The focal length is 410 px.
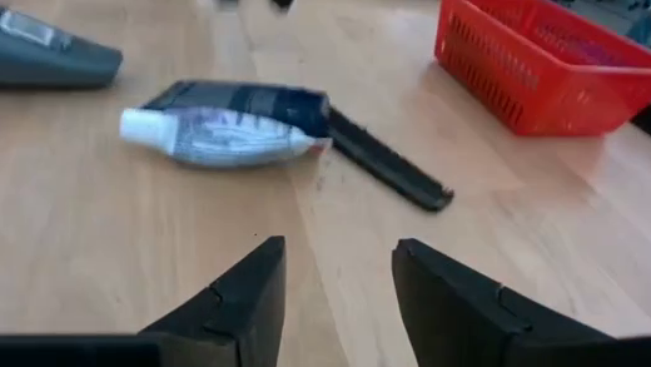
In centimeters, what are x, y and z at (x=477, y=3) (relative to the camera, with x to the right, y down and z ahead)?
(12.8, -15.2, 35.3)

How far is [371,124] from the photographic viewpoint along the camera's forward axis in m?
0.264

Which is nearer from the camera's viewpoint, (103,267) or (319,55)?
(103,267)

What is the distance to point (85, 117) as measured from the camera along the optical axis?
211 millimetres

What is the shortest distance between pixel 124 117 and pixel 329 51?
0.652 ft

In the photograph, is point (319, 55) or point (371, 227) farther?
point (319, 55)

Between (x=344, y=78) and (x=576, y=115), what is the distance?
0.518ft

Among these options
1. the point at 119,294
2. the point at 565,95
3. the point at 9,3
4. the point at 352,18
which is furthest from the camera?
the point at 352,18

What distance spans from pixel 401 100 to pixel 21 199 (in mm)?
235

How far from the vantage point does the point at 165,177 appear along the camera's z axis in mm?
190

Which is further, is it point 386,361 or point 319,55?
point 319,55

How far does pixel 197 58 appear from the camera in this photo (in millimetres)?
289

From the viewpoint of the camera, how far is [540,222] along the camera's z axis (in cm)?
22.2

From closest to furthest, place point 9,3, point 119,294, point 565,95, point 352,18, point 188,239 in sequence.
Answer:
1. point 119,294
2. point 188,239
3. point 565,95
4. point 9,3
5. point 352,18

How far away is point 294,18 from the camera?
388 millimetres

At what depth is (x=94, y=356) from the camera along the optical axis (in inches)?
1.37

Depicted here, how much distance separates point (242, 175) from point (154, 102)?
0.070 meters

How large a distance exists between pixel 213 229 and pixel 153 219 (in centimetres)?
2.6

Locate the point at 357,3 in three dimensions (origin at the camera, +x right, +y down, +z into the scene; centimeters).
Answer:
(3.5, -20.3, 46.4)

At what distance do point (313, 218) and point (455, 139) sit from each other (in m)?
0.129

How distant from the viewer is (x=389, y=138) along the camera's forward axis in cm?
25.5

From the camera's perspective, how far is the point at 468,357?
70 millimetres

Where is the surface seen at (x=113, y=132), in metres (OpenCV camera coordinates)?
(-0.111, -0.027, 0.207)
